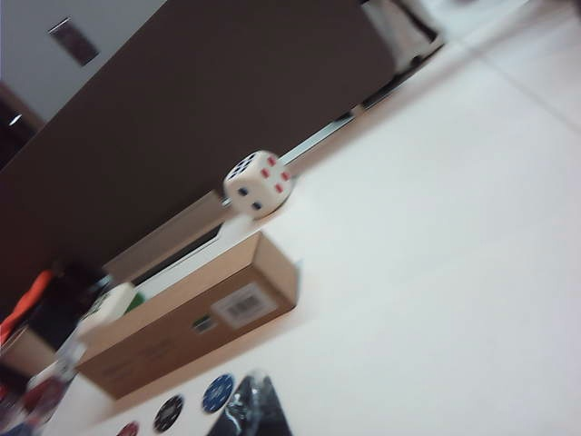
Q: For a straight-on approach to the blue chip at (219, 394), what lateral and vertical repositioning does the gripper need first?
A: Left by 0.07 meters / down by 0.26 meters
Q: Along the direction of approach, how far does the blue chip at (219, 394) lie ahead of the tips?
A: 0.18 meters
